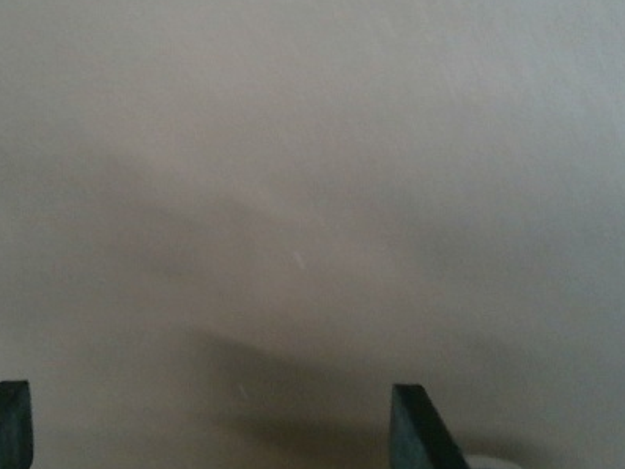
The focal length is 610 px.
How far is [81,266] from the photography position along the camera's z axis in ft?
0.648

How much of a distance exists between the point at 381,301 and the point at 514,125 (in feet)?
0.233

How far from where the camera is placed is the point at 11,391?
0.457 ft

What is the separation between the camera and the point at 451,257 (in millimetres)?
208

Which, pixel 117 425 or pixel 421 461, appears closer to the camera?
pixel 421 461

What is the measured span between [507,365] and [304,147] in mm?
108

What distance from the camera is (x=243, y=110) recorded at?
0.597 ft

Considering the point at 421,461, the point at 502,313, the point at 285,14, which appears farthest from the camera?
the point at 502,313

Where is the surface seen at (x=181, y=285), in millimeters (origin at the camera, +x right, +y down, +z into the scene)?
(-44, 17, 203)

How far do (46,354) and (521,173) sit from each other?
0.171 metres

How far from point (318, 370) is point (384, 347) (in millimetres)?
25

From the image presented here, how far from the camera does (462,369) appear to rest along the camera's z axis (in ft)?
0.740

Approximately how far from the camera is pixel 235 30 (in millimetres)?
172

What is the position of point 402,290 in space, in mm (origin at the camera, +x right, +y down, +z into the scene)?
(29, 18, 211)

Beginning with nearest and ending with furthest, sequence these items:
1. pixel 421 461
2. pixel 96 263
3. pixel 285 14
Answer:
pixel 421 461 < pixel 285 14 < pixel 96 263

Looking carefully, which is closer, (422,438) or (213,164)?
(422,438)

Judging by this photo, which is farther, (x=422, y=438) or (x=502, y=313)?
(x=502, y=313)

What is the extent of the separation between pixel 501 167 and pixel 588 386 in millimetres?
92

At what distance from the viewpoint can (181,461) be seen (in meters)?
0.232

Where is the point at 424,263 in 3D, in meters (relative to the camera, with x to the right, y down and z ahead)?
(0.036, 0.009, 0.208)

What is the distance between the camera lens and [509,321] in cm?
21.9

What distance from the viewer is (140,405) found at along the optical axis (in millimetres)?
221

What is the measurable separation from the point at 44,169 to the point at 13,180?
0.011 m
